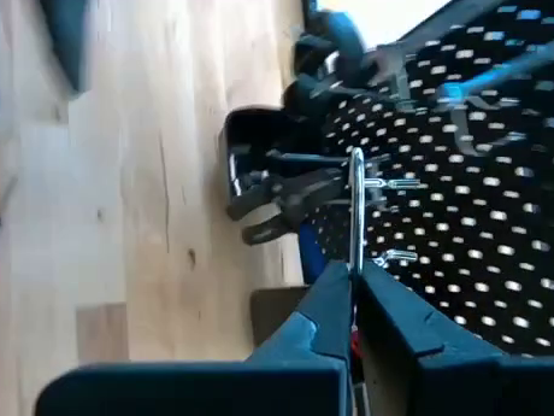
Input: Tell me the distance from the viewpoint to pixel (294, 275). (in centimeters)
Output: 50.8 cm
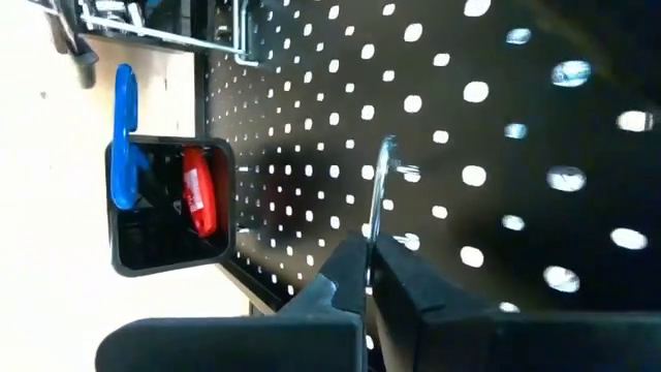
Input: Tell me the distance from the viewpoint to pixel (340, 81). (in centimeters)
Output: 15.8 cm
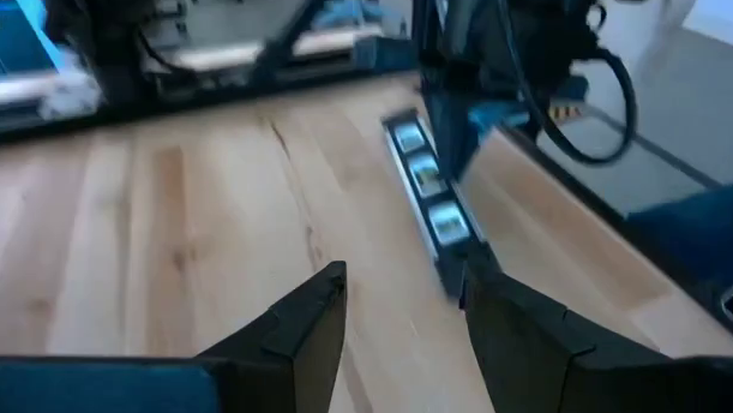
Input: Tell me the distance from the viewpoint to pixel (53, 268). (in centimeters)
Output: 28.8 cm
